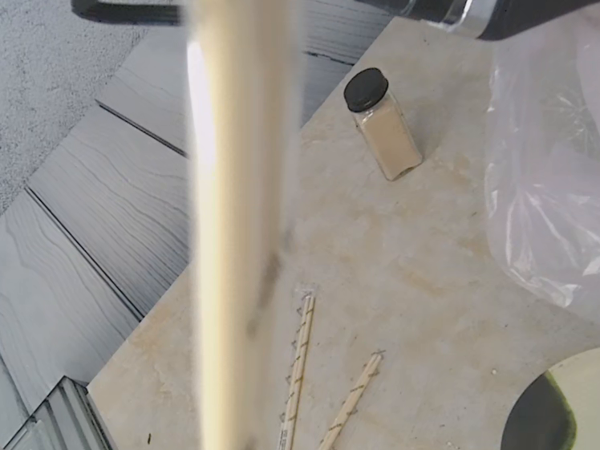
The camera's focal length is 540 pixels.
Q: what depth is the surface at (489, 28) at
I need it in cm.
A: 17.3
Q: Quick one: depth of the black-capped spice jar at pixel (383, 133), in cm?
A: 57.5
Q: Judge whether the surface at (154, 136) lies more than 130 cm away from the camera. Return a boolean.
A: false
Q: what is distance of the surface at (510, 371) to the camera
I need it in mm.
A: 423
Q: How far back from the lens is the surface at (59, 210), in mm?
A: 635
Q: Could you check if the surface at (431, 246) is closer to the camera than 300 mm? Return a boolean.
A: false
